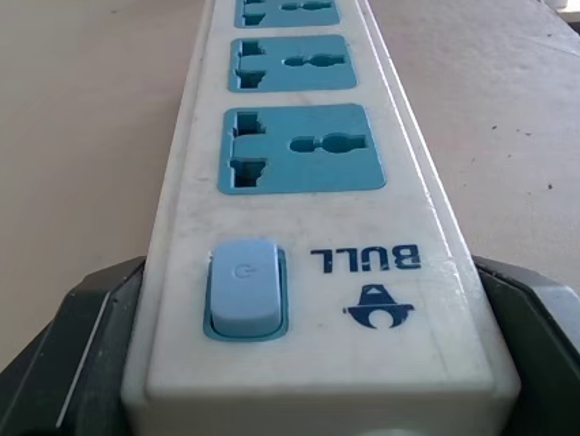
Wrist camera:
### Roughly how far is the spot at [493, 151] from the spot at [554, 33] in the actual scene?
roughly 9.6 centimetres

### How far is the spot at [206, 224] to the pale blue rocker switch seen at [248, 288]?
roughly 2.0 centimetres

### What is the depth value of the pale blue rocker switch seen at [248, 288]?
roughly 8.2 centimetres

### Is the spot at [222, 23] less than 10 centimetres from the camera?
no

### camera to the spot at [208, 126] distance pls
roughly 12.4 centimetres

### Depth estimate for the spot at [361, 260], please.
roughly 9.0 centimetres

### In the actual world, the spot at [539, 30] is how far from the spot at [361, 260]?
roughly 19.7 centimetres

